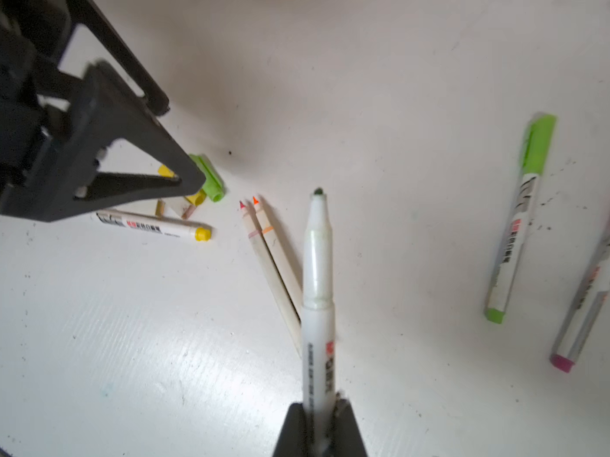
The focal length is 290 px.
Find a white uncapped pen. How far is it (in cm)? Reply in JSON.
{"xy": [317, 278], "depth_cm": 7.8}
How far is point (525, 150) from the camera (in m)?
0.214
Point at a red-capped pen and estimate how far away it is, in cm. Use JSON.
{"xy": [608, 265], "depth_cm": 18.9}
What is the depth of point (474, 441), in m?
0.196
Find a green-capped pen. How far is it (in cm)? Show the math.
Pixel: (516, 220)
Edges: (494, 322), (543, 113)
Apparent span = sqrt((543 - 494)**2 + (322 - 113)**2) = 215 px
Real span ~ 14.2 cm
Distance from the camera = focal length * real span / apparent span = 290 * 14.2 / 215 = 19.2 cm
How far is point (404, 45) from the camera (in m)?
0.235
